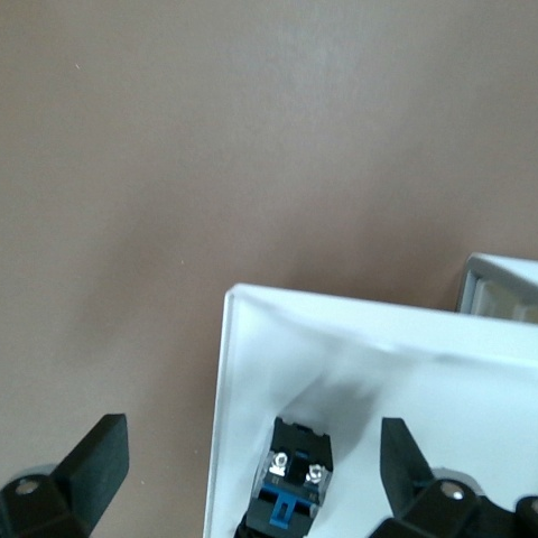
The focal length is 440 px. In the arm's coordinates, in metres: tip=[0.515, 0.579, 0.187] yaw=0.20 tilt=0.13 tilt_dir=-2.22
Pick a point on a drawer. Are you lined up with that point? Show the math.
Drawer: pixel (396, 382)
Where the gripper would land: (270, 382)
Gap right in the image: about 0.057 m
Gap up in the image: about 0.004 m
Image right, in the arm's axes = (cos(yaw), sin(yaw)) = (cos(0.20), sin(0.20)) = (0.980, 0.199)
Image up, in the arm's axes = (-sin(yaw), cos(yaw)) = (-0.199, 0.980)
Move = gap right * image right + gap up * image up = 0.057 * (0.980, 0.199) + 0.004 * (-0.199, 0.980) = (0.055, 0.015) m
Target = tip + move = (0.515, 0.579) + (0.055, 0.015) = (0.570, 0.594) m
Distance to move = sqrt(0.055^2 + 0.015^2) = 0.057 m
Lined up (within 0.02 m)? 0.057 >= 0.02, so no
